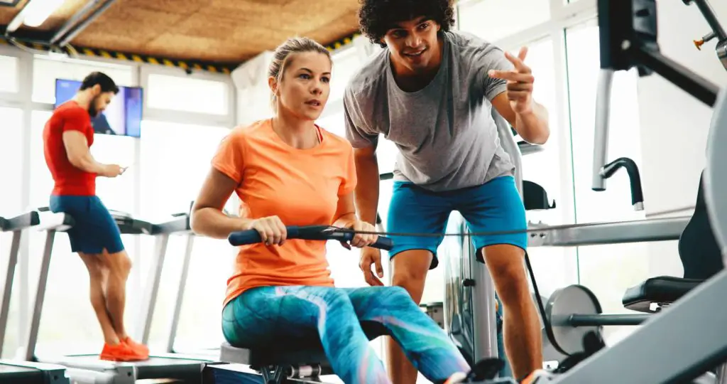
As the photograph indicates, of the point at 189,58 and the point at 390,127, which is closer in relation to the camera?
the point at 390,127

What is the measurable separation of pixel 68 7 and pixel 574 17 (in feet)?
13.0

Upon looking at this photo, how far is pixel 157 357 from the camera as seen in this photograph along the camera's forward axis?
4.21 meters

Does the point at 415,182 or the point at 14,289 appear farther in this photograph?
the point at 14,289

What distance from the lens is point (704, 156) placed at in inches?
141

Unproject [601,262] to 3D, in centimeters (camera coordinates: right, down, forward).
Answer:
(139, 41, 446)

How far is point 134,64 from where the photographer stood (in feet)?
24.2

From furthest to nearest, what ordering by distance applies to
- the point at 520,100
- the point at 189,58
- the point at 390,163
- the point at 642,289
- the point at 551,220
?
the point at 189,58, the point at 390,163, the point at 551,220, the point at 642,289, the point at 520,100

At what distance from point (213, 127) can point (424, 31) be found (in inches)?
240

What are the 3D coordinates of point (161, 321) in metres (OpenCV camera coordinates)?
(-1.91, 1.22, 7.23)

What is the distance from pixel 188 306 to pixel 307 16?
3.02 m

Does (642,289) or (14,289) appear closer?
(642,289)

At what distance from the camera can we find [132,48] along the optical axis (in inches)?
283

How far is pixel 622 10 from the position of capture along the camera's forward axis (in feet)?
4.04

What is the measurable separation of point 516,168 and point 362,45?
3.91 meters

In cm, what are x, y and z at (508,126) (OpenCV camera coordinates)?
(48, -22, 254)

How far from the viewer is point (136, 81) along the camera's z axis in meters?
7.39

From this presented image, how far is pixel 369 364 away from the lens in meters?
1.45

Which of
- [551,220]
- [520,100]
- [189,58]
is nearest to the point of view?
[520,100]

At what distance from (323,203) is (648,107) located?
2.58 metres

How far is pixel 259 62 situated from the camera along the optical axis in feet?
24.0

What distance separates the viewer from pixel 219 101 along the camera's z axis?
7922 millimetres

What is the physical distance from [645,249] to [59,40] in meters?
5.25
